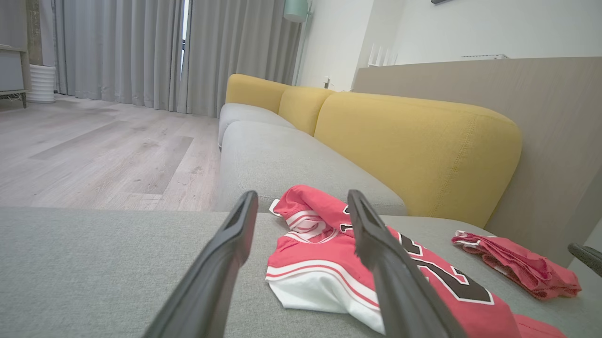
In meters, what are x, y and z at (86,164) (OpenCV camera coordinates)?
(-1.158, -0.084, 1.196)

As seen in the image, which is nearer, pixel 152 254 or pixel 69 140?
pixel 152 254

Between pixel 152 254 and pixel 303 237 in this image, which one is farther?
pixel 303 237

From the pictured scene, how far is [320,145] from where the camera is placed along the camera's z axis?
1.218 m

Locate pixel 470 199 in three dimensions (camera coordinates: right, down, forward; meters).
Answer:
(0.548, 0.066, 0.733)

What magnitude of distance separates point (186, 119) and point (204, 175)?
178.6cm

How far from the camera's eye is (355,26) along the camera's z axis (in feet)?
6.228

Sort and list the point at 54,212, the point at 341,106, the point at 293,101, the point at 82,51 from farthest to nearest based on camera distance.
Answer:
the point at 82,51, the point at 293,101, the point at 341,106, the point at 54,212

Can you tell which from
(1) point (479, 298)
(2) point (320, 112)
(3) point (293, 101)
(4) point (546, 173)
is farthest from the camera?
(3) point (293, 101)

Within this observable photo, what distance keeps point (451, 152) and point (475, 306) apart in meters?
0.602

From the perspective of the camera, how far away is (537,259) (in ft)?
1.081

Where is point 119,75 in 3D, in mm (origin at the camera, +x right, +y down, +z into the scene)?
(-2262, -1299, 2759)

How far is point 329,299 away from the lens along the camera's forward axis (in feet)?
0.754

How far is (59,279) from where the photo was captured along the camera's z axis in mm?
201

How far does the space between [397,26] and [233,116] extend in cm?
145.6

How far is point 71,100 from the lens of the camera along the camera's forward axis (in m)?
2.442

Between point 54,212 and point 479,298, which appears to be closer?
point 479,298

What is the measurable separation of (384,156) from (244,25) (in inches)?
120.17

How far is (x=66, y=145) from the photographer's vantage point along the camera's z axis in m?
1.346

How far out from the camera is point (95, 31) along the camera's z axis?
8.336 feet

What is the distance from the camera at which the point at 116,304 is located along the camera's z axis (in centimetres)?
19.1

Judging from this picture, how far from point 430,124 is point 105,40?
363.1cm

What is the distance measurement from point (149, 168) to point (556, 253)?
1806 millimetres
